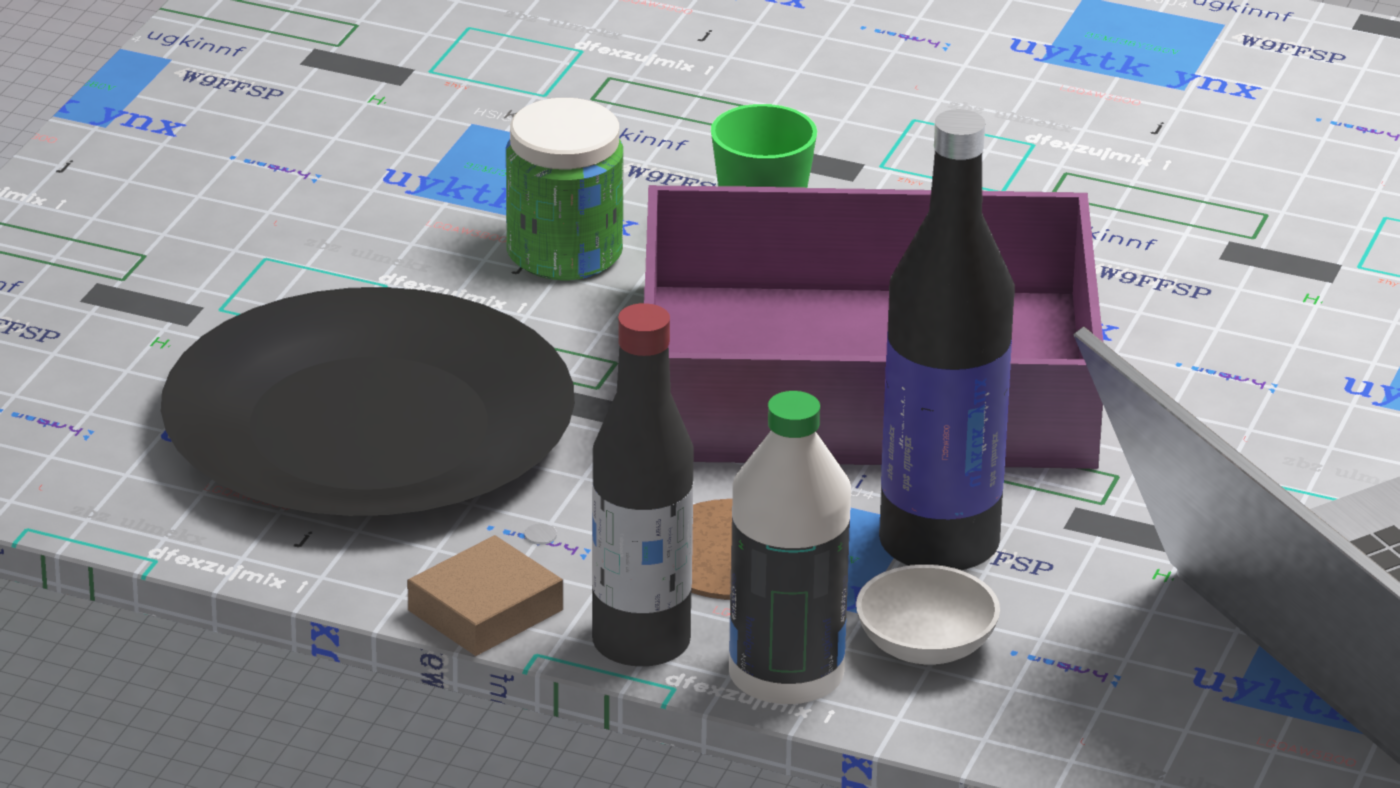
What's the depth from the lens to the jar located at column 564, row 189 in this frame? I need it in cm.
333
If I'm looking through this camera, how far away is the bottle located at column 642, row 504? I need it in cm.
294
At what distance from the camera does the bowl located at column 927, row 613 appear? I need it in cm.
305
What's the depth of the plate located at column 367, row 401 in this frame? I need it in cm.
324
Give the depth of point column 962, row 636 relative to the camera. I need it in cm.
303
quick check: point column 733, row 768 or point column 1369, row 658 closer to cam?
point column 1369, row 658
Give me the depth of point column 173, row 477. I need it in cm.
317
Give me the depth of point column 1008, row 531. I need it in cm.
313
